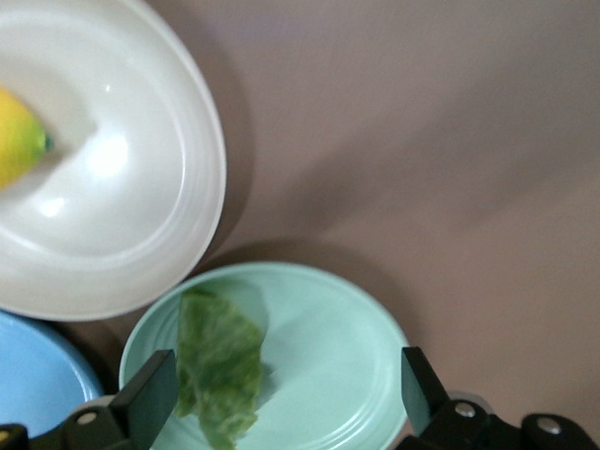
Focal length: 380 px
- left or right from the fingertips to the lemon: Left.
- the lemon distance to camera: 196mm.
- the lemon vertical offset from gripper line, tool frame: Up: 92mm.
